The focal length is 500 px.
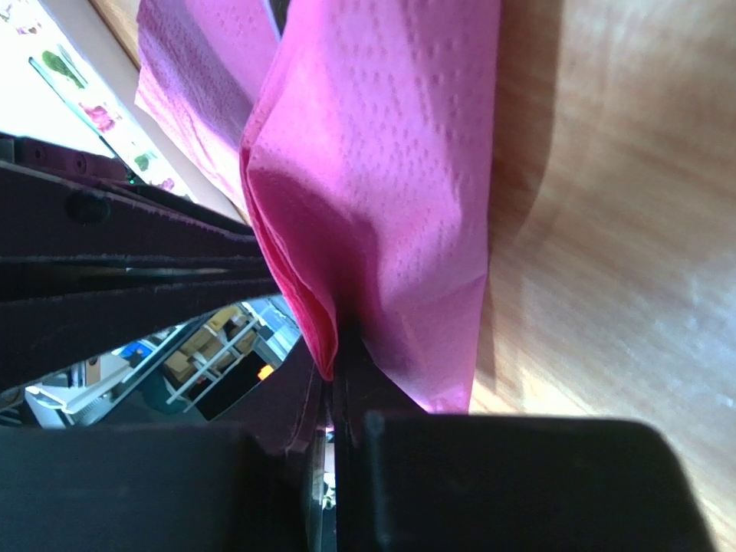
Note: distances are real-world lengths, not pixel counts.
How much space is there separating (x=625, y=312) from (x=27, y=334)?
114 mm

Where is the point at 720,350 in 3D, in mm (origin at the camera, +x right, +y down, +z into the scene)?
(48, 10, 71)

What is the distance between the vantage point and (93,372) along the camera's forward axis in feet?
0.550

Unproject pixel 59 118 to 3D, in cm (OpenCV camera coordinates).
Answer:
(-48.6, -24.8, 73.6)

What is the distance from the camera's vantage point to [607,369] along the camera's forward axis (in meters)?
0.097

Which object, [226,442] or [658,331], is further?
[658,331]

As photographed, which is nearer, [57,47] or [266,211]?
[266,211]

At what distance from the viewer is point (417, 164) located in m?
0.076

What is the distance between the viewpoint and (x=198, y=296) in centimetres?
12.9

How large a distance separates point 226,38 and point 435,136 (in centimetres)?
6.5

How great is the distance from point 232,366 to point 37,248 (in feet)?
14.284

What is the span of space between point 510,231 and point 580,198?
20 mm

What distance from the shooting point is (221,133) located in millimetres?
159

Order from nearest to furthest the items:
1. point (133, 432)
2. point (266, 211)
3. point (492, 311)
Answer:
1. point (133, 432)
2. point (266, 211)
3. point (492, 311)

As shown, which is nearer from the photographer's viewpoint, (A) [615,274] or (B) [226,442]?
(B) [226,442]

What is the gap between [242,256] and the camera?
136 mm

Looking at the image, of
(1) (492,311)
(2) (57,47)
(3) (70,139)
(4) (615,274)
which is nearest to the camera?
(4) (615,274)

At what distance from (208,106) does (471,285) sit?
0.102 meters

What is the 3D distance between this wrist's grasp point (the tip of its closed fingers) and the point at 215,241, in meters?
0.043

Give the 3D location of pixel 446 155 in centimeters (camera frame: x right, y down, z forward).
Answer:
(1.1, -1.7, 7.3)

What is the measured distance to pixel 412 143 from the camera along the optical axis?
73mm

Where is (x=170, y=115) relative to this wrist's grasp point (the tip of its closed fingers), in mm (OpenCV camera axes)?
(-64, -79, 36)

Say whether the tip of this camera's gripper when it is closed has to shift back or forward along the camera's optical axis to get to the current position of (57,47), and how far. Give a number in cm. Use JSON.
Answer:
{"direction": "forward", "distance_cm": 17.4}

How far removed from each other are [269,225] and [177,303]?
0.046m

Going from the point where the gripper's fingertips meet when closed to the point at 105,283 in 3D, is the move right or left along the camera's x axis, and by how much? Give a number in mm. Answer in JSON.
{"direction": "left", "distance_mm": 53}

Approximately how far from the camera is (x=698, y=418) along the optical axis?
0.288 ft

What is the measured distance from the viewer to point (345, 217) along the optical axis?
3.73 inches
